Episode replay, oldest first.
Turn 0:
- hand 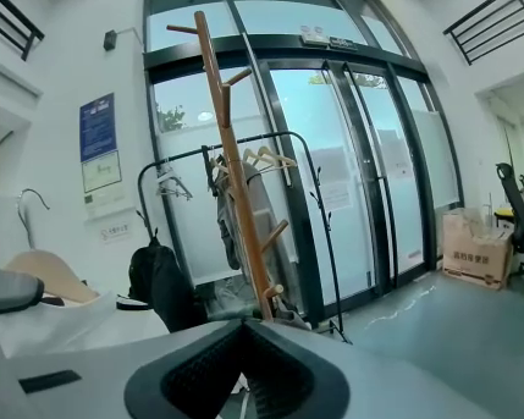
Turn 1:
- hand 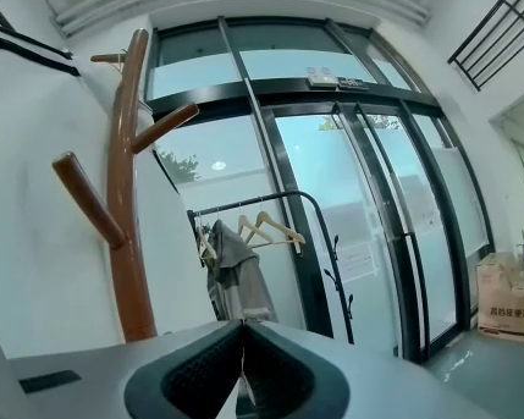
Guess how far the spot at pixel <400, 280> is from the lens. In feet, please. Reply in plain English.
Looks like 3.9 ft.

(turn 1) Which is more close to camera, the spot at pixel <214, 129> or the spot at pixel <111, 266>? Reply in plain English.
Looks like the spot at pixel <111, 266>.

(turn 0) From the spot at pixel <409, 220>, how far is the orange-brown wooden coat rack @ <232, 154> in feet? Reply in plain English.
Around 7.0 ft.

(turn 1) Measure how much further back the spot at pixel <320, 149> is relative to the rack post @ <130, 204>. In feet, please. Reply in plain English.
It's 4.2 ft farther away.

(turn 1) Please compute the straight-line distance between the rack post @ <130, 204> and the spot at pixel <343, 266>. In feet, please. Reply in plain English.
That's roughly 4.3 ft.

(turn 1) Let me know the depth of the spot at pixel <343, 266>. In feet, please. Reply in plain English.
3.9 ft from the camera.

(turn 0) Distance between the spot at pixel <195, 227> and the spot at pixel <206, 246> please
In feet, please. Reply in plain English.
Straight line: 0.5 ft.

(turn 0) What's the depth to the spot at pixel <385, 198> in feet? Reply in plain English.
It's about 5.3 ft away.

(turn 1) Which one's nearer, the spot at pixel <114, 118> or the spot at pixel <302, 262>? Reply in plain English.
The nearer one is the spot at pixel <114, 118>.

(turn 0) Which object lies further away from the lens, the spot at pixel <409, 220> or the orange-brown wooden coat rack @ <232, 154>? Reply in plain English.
The spot at pixel <409, 220> is the farther one.

